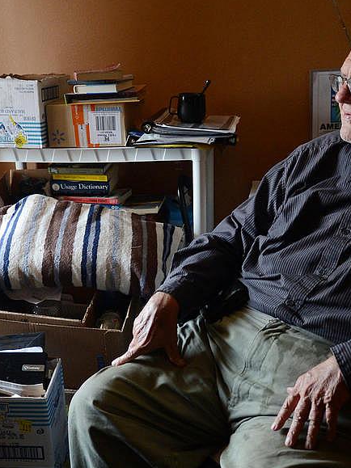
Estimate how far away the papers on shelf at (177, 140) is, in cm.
197.0
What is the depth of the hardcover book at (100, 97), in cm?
199.2
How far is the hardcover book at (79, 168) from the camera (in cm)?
215.6
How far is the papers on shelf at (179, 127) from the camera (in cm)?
199.5
